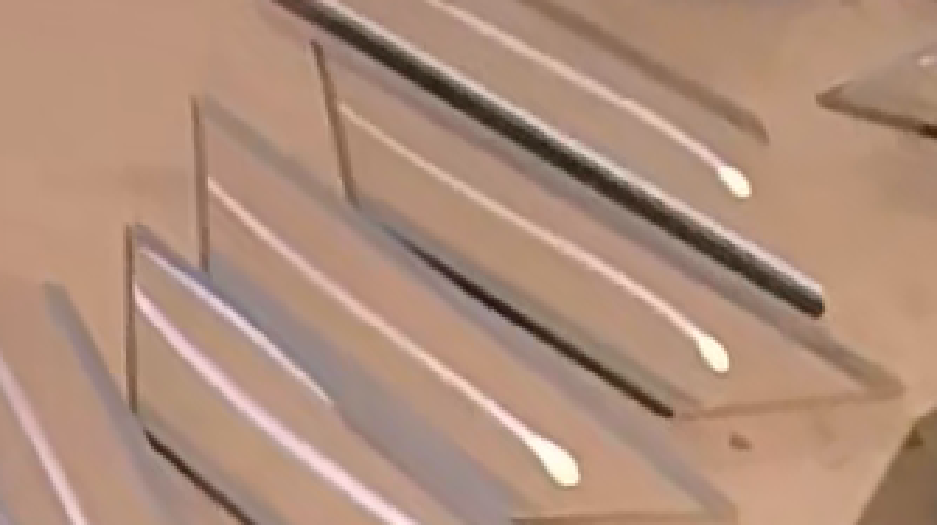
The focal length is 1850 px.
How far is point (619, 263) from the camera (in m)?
0.517
